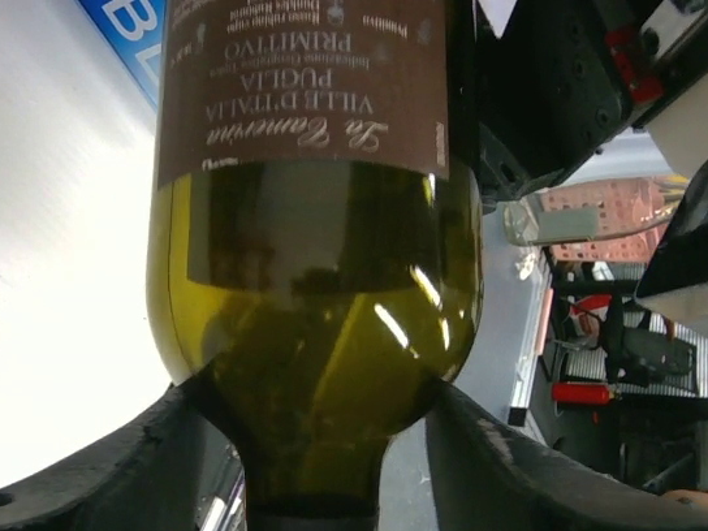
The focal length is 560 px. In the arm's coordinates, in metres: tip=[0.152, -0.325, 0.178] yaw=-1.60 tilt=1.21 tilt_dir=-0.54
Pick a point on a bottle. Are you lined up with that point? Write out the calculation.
Bottle: at (315, 266)
Going straight down, the gripper lands at: (16, 374)
Error right in the picture ≈ -0.044 m (as if seen from straight overhead; perspective puts the point's pixel right of the landing spot)
Error up in the picture ≈ 0.022 m
Picture right, in the arm's axes = (cos(yaw), sin(yaw)) = (cos(-1.60), sin(-1.60)) = (-0.029, -1.000)
Picture up, in the arm's axes = (-sin(yaw), cos(yaw)) = (1.000, -0.029)
Move = error right × picture right + error up × picture up = -0.044 × (-0.029, -1.000) + 0.022 × (1.000, -0.029) = (0.023, 0.043) m
Target = tip + move = (0.152, -0.325) + (0.023, 0.043) = (0.175, -0.282) m
Length of the move = √(0.023² + 0.043²) = 0.049 m
Lined up (within 0.02 m)? 0.049 ≥ 0.02, so no
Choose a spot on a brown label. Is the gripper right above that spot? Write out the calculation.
Brown label: at (303, 78)
Going straight down, the gripper lands at: (16, 374)
Error right in the picture ≈ -0.048 m (as if seen from straight overhead; perspective puts the point's pixel right of the landing spot)
Error up in the picture ≈ 0.054 m
Picture right, in the arm's axes = (cos(yaw), sin(yaw)) = (cos(-1.60), sin(-1.60)) = (-0.029, -1.000)
Picture up, in the arm's axes = (-sin(yaw), cos(yaw)) = (1.000, -0.029)
Move = error right × picture right + error up × picture up = -0.048 × (-0.029, -1.000) + 0.054 × (1.000, -0.029) = (0.055, 0.046) m
Target = tip + move = (0.152, -0.325) + (0.055, 0.046) = (0.207, -0.279) m
Length of the move = √(0.055² + 0.046²) = 0.072 m
Lined up (within 0.02 m)? 0.072 ≥ 0.02, so no
